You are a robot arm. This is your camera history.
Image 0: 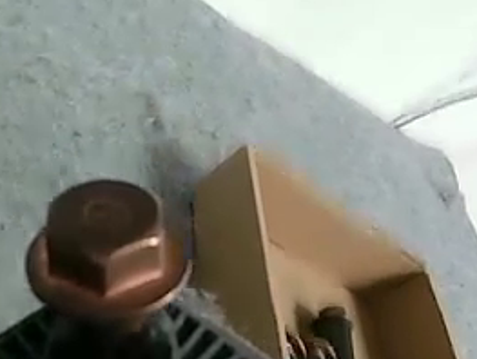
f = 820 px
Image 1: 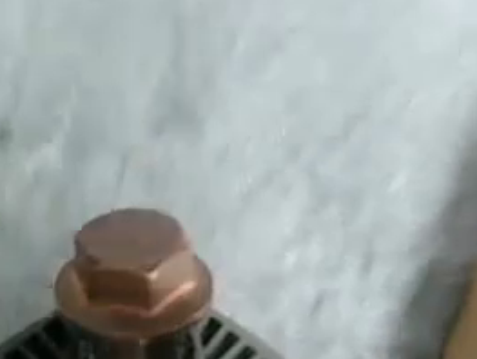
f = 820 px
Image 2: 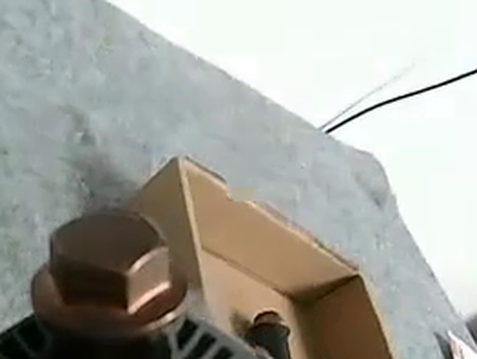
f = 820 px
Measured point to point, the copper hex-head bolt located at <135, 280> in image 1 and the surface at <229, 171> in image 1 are 151 mm apart.
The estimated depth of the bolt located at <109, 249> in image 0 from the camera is 97 mm.
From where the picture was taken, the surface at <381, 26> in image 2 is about 678 mm away.
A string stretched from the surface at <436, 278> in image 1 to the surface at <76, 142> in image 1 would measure 161 mm.
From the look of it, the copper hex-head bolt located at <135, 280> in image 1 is 107 mm from the camera.
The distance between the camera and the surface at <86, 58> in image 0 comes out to 397 mm.
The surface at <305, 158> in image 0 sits 542 mm from the camera.
